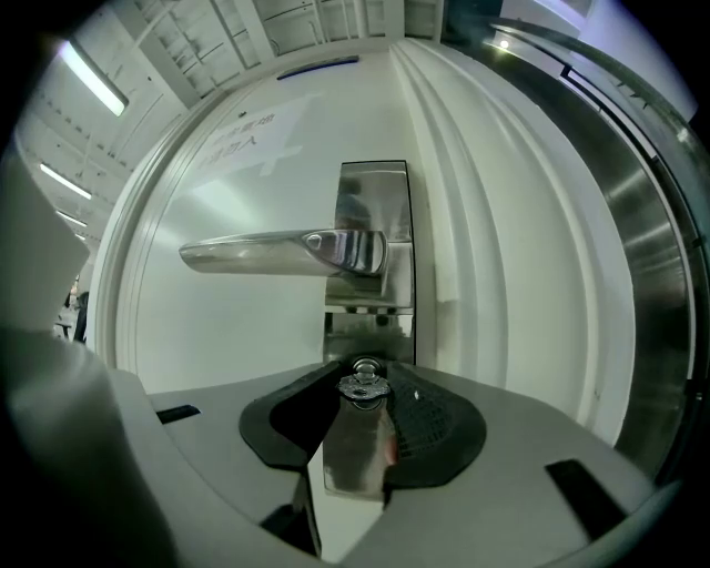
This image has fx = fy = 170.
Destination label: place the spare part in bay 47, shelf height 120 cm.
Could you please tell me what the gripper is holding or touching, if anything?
The gripper's jaws are around a small, shiny metal piece at the lock.
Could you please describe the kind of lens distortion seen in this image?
Strong fisheye distortion with dark corners
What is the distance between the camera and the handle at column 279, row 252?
72 mm
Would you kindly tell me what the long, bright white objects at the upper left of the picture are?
Ceiling lights
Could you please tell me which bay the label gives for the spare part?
The label says the spare part goes in bay 47.
